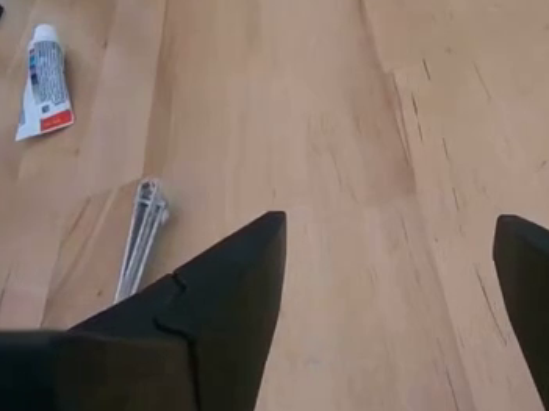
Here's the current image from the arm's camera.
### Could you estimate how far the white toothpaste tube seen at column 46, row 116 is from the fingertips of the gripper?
approx. 29.9 cm

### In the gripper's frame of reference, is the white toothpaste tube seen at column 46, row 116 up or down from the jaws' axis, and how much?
4.1 cm down

